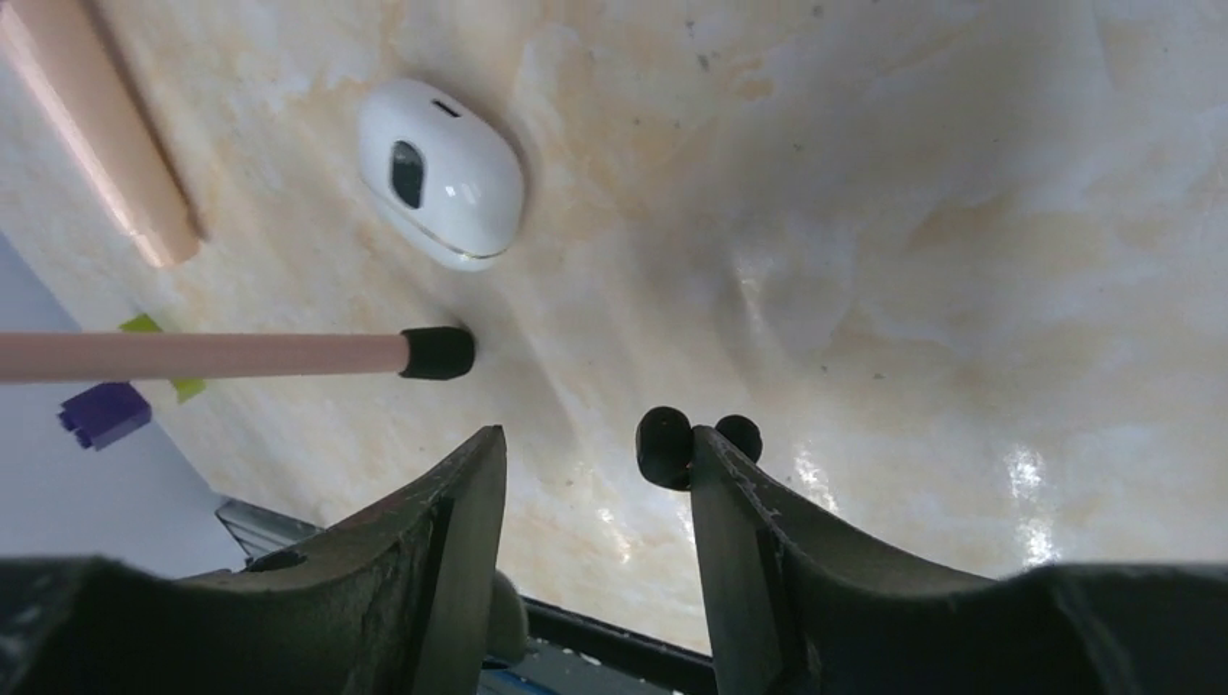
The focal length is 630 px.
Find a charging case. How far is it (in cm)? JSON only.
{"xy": [436, 159], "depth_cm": 15.9}
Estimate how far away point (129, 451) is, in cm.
69.6
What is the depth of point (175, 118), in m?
0.272
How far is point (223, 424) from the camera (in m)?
0.516
